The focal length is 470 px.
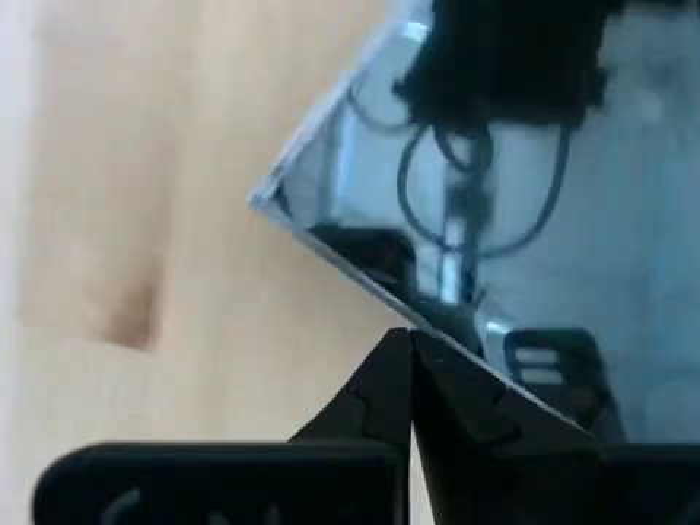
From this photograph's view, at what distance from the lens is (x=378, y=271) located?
0.418 ft

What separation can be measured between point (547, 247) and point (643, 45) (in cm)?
5.8

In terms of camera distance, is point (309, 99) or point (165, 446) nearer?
point (165, 446)

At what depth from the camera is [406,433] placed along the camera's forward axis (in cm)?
6.1

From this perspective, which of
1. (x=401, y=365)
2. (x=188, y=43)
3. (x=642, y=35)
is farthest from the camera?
(x=188, y=43)

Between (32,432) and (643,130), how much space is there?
8.14 inches

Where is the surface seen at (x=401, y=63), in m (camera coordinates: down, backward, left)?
(-0.052, -0.122, -0.014)

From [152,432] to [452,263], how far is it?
0.363 ft

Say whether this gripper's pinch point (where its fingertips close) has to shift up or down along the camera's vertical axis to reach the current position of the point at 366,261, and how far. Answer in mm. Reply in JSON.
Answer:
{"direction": "up", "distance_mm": 19}

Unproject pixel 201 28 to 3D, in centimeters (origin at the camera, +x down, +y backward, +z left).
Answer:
(-6.8, -13.9, 4.3)

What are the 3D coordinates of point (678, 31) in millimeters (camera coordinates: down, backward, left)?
(-60, -119, -86)

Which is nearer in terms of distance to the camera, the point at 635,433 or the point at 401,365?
the point at 401,365

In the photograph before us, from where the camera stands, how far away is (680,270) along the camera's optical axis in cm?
12.3

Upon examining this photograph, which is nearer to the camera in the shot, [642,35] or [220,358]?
[642,35]

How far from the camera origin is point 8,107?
0.480ft

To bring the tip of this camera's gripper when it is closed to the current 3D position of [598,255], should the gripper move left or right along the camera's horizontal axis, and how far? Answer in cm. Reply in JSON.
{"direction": "right", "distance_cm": 5.2}

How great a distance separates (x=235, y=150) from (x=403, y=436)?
10.7 centimetres

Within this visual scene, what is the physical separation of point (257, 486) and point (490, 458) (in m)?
0.033

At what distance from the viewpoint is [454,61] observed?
122mm

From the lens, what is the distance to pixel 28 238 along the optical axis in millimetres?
150

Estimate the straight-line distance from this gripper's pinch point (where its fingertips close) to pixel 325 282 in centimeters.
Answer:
3.9

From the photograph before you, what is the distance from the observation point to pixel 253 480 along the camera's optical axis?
0.036 m

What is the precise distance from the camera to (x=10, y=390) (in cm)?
15.7

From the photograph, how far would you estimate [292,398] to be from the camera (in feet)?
0.488

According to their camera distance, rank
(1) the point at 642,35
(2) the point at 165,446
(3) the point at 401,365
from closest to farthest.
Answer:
(2) the point at 165,446
(3) the point at 401,365
(1) the point at 642,35

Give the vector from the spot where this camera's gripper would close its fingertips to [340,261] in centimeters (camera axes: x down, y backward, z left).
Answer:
(-1.9, -2.2, 1.7)

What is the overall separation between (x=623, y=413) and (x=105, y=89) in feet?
0.590
